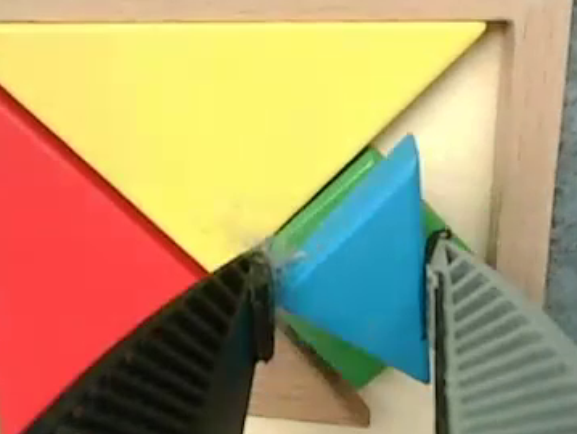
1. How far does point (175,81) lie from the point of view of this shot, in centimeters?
13
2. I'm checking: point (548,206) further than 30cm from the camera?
nope
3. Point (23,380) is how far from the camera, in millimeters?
156
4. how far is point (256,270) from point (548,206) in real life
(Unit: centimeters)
6
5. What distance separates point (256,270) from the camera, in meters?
0.12
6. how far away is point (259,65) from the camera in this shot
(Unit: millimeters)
128
